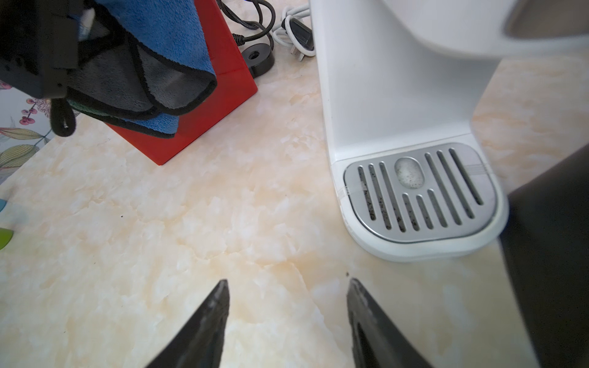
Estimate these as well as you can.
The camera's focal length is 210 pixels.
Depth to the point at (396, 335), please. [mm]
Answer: From where the picture was taken, the point at (396, 335) is about 67 millimeters away.
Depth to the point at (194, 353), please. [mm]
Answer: From where the picture was taken, the point at (194, 353) is about 73 millimeters away.
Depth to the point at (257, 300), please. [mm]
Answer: From where the picture was taken, the point at (257, 300) is about 179 millimeters away.
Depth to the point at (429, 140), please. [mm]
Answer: From where the picture was taken, the point at (429, 140) is about 176 millimeters away.
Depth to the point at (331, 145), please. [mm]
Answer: From where the picture was taken, the point at (331, 145) is about 188 millimeters away.
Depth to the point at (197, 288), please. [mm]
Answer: From where the picture was taken, the point at (197, 288) is about 199 millimeters away.
